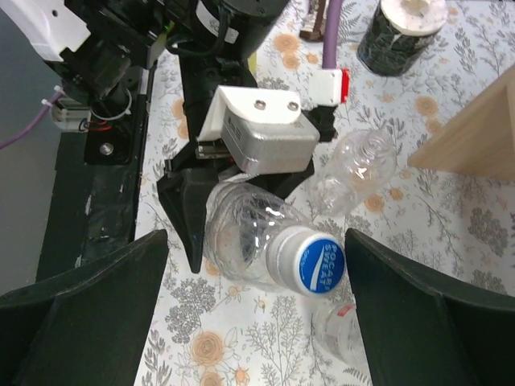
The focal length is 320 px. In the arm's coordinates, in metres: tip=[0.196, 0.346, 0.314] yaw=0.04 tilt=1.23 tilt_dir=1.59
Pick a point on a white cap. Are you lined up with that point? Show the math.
White cap: pixel (304, 256)
Spot straight below the gripper: (253, 246)
Offset right in the picture ≈ 0.022 m
Offset up in the picture ≈ -0.011 m
Picture right, in the arm's axes = (cos(yaw), sin(yaw)) = (cos(0.04), sin(0.04)) = (0.999, 0.040)
Picture up, in the arm's axes = (-sin(yaw), cos(yaw)) = (-0.040, 0.999)
Move = offset right × picture right + offset up × picture up = 0.022 × (0.999, 0.040) + (-0.011) × (-0.040, 0.999) = (0.022, -0.010) m
New position = tip + move = (0.196, 0.346) + (0.022, -0.010) = (0.218, 0.336) m
Length of the move = √(0.022² + (-0.010)²) = 0.024 m
Lined up (within 0.02 m)? 0.024 ≥ 0.02, so no
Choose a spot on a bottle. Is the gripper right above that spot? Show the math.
Bottle: pixel (362, 164)
Spot straight below the gripper: (253, 246)
Offset right in the picture ≈ 0.116 m
Offset up in the picture ≈ 0.111 m
Picture right, in the arm's axes = (cos(yaw), sin(yaw)) = (cos(0.04), sin(0.04)) = (0.999, 0.040)
Picture up, in the arm's axes = (-sin(yaw), cos(yaw)) = (-0.040, 0.999)
Move = offset right × picture right + offset up × picture up = 0.116 × (0.999, 0.040) + 0.111 × (-0.040, 0.999) = (0.111, 0.116) m
New position = tip + move = (0.196, 0.346) + (0.111, 0.116) = (0.307, 0.462) m
Length of the move = √(0.111² + 0.116²) = 0.161 m
Lined up (within 0.02 m)? 0.161 ≥ 0.02, so no
